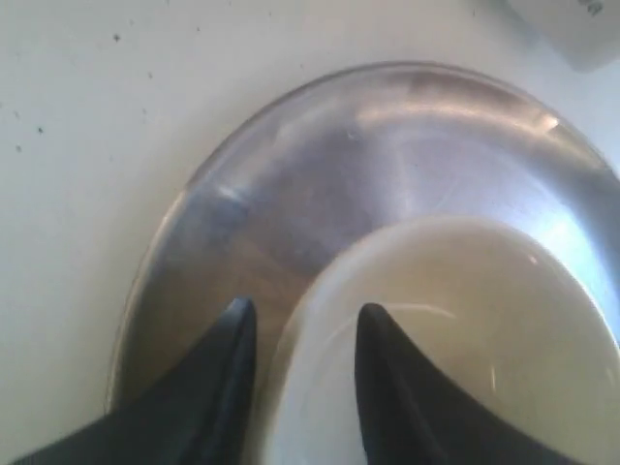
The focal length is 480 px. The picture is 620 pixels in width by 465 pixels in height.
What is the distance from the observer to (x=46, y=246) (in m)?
0.16

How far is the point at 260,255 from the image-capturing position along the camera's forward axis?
17.5 centimetres

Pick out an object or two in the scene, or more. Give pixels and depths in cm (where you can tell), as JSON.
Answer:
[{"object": "steel tray", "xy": [367, 164], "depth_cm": 19.6}, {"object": "cream bowl", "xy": [465, 320]}]

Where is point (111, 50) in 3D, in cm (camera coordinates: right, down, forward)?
(-7.2, -5.9, 17.7)

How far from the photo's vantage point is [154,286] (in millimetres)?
162

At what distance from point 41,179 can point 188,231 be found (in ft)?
0.17

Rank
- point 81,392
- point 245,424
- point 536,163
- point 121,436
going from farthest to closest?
1. point 536,163
2. point 81,392
3. point 245,424
4. point 121,436

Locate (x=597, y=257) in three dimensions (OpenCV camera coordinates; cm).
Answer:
(13.3, 2.1, 22.2)

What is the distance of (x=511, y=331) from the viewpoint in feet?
0.58

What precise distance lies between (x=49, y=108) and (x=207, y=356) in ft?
0.40

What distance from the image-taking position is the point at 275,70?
198 mm

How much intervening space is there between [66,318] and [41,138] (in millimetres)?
61

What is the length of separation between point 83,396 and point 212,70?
124mm

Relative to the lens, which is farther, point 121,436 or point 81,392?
point 81,392

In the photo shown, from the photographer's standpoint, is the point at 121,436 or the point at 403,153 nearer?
the point at 121,436

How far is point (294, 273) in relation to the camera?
17.7 cm

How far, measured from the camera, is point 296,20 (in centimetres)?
20.6

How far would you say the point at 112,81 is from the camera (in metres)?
0.17
